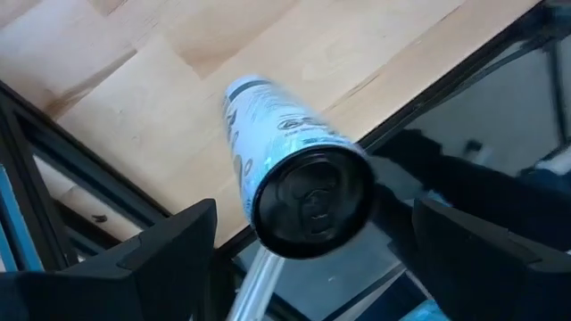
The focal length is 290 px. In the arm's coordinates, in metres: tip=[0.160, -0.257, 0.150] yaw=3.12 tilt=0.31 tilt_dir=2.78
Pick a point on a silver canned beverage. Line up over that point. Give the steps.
Silver canned beverage: at (304, 172)
Spot straight below the gripper: (303, 196)
Gap right in the picture ≈ 0.000 m
Gap up in the picture ≈ 0.012 m
Picture right, in the arm's axes = (cos(yaw), sin(yaw)) = (cos(3.12), sin(3.12)) = (-1.000, 0.022)
Picture up, in the arm's axes = (-sin(yaw), cos(yaw)) = (-0.022, -1.000)
Move = gap right × picture right + gap up × picture up = 0.000 × (-1.000, 0.022) + 0.012 × (-0.022, -1.000) = (0.000, -0.012) m
New position = tip + move = (0.160, -0.257) + (0.000, -0.012) = (0.160, -0.269) m
Length of the move = √(0.000² + (-0.012)²) = 0.012 m
Lined up to begin with (within 0.02 m)? 0.012 < 0.02, so yes
